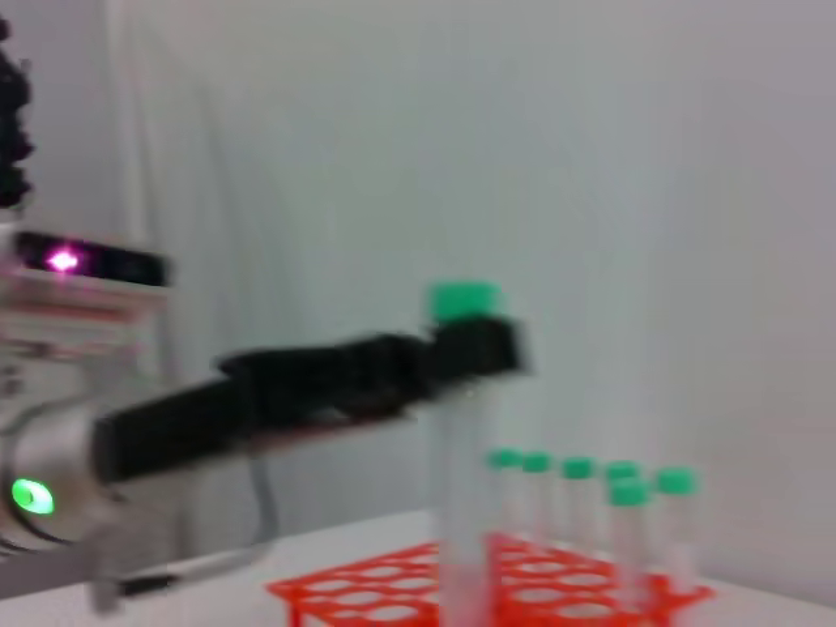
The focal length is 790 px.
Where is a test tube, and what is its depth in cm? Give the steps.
Position in the image: (677, 483)
Endpoints: (677, 466), (677, 593)
Span in the image = 593 - 466 = 127 px
Actual span: about 7.0 cm
Distance from the camera = focal length * actual span / span in the image = 790 * 7.0 / 127 = 43.5 cm
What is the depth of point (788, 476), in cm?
57.3
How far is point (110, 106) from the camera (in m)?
1.75
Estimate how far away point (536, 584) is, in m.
0.48
